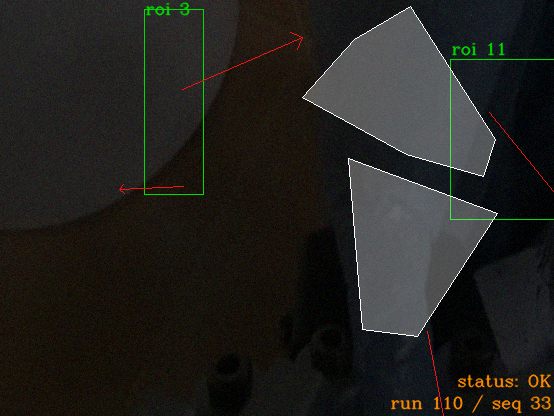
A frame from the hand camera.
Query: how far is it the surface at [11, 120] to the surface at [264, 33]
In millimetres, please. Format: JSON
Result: {"result_mm": 231}
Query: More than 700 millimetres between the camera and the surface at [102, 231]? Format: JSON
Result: {"result": false}
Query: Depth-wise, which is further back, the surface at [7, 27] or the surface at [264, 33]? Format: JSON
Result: {"result": "surface at [264, 33]"}
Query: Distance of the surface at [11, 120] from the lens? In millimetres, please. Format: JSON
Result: {"result_mm": 315}
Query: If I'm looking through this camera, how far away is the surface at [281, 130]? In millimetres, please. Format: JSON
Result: {"result_mm": 447}
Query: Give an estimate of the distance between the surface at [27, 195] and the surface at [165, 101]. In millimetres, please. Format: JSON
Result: {"result_mm": 108}
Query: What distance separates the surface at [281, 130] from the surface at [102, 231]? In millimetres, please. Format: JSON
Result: {"result_mm": 159}
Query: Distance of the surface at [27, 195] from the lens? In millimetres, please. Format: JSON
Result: {"result_mm": 377}
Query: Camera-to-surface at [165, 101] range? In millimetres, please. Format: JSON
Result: {"result_mm": 382}
